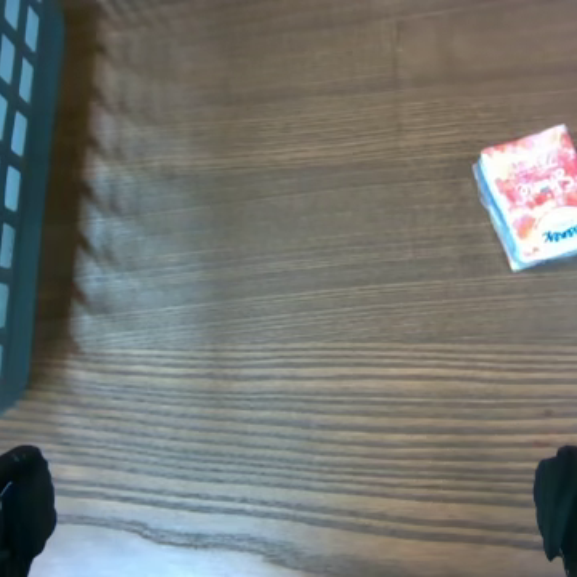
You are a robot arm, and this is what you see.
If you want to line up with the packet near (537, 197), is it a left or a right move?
right
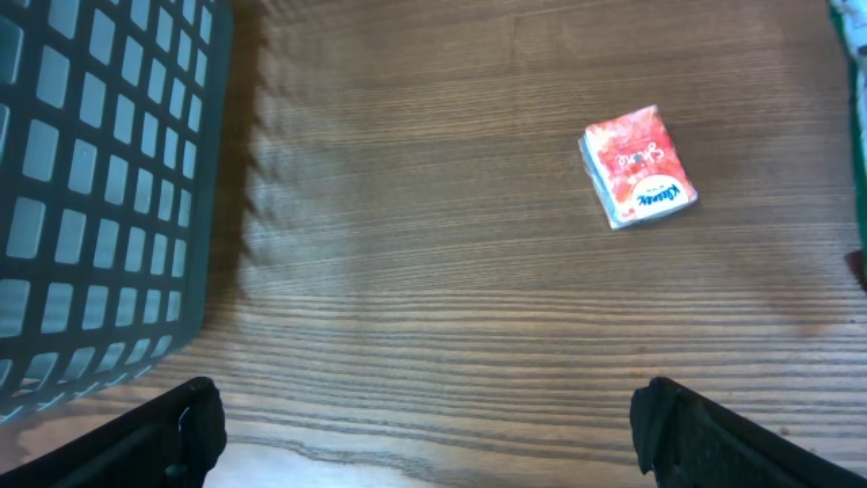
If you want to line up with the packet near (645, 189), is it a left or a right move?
right
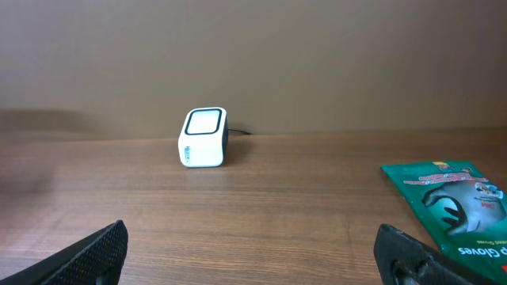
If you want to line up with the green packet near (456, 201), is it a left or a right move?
right
